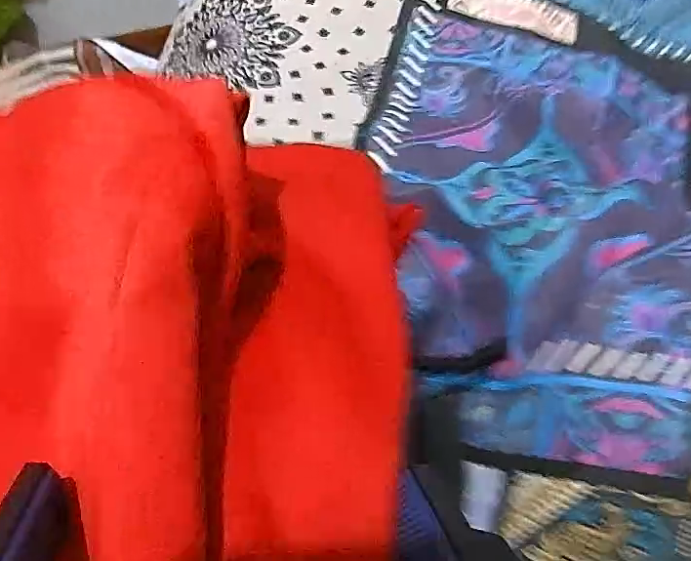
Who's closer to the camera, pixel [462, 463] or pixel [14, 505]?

pixel [14, 505]

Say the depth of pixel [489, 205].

26.6 cm

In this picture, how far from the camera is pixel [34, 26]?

127.6 cm

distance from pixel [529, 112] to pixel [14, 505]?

28.4 cm

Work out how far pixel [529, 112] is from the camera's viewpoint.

28.9 cm

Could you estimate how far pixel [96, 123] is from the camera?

11.8 cm

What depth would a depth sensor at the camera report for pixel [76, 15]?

127.1 cm

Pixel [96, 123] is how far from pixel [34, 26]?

149.1 cm

